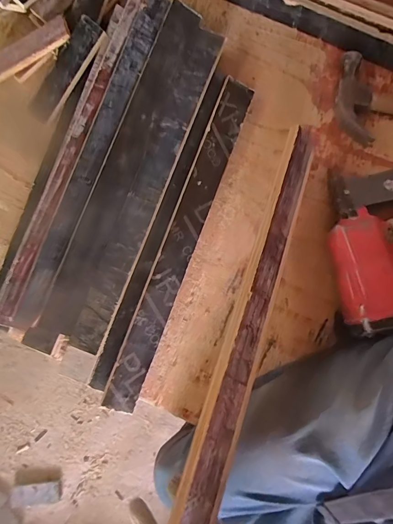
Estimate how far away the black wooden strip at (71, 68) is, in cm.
51.5
